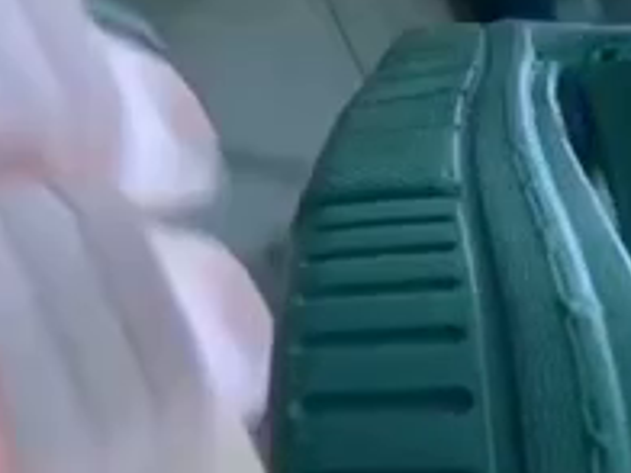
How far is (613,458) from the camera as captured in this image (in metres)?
0.064

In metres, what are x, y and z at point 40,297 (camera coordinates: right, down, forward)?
(-0.069, 0.016, 0.265)

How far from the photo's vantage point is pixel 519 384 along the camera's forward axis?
67mm

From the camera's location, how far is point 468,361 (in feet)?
0.222

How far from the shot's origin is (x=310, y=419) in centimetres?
6.7

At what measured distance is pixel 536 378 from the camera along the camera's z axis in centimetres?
6.6

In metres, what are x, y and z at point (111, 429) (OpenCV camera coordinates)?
(-0.053, 0.050, 0.269)

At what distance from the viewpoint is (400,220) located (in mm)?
78

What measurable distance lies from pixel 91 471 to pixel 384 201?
20.2cm

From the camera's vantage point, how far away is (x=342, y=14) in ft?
14.960

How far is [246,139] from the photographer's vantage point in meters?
3.528

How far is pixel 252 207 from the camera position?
10.750ft

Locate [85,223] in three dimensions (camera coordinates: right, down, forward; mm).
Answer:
(-64, -3, 295)
